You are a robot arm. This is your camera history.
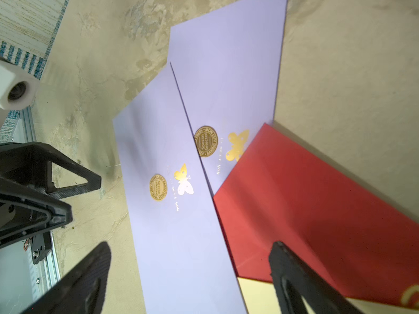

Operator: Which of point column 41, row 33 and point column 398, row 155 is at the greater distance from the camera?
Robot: Point column 41, row 33
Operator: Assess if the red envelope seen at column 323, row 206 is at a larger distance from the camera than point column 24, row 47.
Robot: No
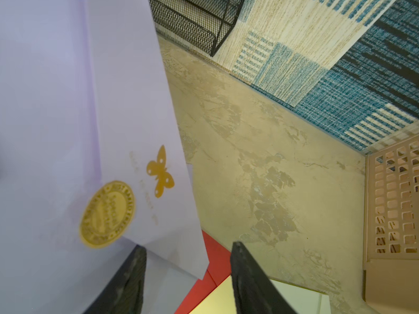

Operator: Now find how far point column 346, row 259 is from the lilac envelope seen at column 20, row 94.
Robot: Roughly 47.5 cm
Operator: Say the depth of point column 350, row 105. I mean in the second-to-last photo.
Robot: Roughly 11.1 cm
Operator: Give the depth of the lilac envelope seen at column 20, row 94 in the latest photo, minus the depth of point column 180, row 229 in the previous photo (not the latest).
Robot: -11.1 cm
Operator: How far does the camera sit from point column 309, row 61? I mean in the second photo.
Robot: Roughly 43.7 cm
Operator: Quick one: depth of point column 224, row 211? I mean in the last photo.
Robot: Roughly 32.3 cm
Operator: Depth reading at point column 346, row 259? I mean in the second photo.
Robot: Roughly 35.9 cm
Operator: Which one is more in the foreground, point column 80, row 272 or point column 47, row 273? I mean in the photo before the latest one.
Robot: Point column 80, row 272
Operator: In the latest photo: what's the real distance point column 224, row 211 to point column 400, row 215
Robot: Roughly 31.3 cm
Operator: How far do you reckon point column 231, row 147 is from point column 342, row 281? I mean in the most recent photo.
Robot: Roughly 28.7 cm
